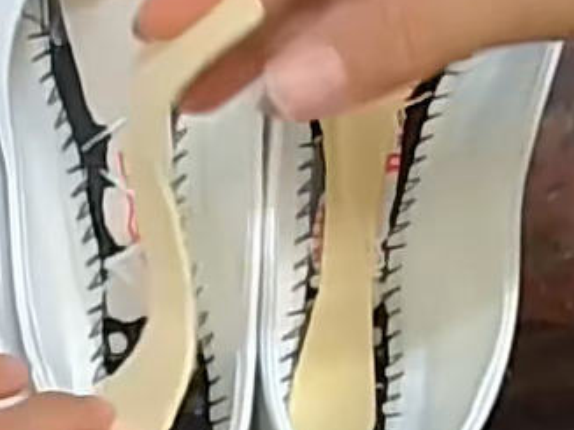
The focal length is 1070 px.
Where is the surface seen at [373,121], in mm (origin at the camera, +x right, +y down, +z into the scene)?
(28, -30, 349)

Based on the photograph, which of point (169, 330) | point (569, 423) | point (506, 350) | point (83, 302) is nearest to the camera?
point (169, 330)

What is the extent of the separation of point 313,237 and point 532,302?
0.257ft

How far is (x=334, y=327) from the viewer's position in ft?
1.133

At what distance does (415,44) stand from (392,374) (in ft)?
0.551

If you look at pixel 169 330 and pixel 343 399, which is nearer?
pixel 169 330

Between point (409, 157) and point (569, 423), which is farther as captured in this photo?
point (569, 423)

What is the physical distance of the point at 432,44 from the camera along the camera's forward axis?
203mm

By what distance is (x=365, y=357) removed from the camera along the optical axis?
0.346 meters

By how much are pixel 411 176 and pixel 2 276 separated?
0.132 m

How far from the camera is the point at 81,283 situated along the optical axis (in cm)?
34.4

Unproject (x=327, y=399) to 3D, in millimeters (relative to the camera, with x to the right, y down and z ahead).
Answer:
(13, 59, 343)

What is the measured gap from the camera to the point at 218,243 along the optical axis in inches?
13.47

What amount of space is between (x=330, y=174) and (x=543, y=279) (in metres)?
0.081

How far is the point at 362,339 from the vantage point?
346mm

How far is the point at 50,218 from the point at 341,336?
100 millimetres

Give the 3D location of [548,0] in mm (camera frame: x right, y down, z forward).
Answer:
(50, -41, 206)

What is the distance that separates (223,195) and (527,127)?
9.7 centimetres

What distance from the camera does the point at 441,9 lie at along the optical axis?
0.202 metres

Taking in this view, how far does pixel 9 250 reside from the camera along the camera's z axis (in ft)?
1.034

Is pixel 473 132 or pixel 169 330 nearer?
pixel 169 330

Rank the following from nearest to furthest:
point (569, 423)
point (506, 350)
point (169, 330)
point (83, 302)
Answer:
point (169, 330), point (506, 350), point (83, 302), point (569, 423)

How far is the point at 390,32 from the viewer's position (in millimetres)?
202
